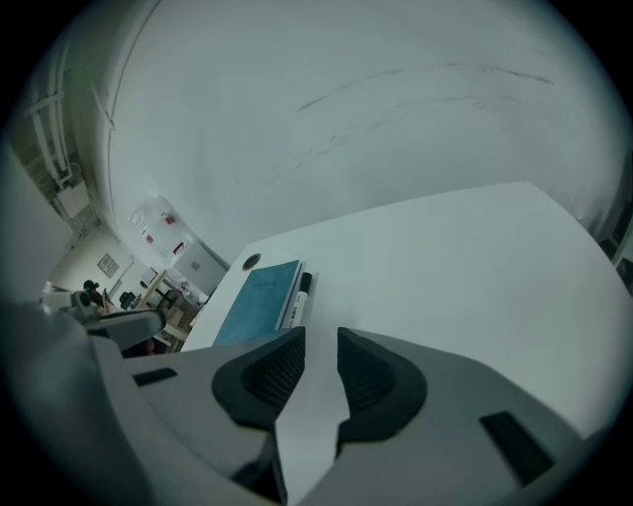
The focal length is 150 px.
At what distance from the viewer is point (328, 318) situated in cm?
19.5

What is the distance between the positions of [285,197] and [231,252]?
2.176 ft

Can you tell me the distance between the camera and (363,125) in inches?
14.04

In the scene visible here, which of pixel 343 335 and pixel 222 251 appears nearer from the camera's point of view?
pixel 343 335

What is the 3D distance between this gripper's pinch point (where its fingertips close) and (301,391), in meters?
0.11

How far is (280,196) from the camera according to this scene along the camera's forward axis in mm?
598

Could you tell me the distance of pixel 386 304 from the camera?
0.17 metres

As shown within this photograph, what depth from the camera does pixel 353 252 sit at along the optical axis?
0.27 meters

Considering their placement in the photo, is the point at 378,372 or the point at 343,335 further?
the point at 343,335

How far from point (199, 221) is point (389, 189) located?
3.703 ft

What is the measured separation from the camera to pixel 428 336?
0.410 ft

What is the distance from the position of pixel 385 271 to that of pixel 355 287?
50 mm

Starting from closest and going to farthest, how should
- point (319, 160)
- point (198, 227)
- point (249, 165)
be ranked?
point (319, 160), point (249, 165), point (198, 227)

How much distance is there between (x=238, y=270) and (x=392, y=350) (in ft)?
1.47

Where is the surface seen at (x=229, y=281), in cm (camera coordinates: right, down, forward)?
(-25.7, 7.7, 39.5)

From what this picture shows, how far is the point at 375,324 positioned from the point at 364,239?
162 millimetres

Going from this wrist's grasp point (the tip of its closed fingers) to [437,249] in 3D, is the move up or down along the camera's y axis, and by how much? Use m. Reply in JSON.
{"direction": "up", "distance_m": 0.061}

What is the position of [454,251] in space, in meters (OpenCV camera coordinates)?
(0.199, -0.005, 0.174)

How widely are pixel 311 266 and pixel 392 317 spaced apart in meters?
0.17

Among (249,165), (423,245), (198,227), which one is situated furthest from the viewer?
(198,227)

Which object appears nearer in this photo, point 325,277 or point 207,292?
point 325,277

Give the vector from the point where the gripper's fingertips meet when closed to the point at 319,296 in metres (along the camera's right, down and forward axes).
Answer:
(0.010, 0.013, 0.122)

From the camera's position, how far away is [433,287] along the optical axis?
0.16m

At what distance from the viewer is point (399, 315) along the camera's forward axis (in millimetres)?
157

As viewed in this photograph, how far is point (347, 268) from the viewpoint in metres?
0.25

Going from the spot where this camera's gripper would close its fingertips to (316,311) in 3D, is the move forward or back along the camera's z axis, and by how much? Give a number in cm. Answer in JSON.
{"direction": "forward", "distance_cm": 10.4}

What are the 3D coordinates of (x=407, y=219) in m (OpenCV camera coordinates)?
(0.175, -0.068, 0.262)
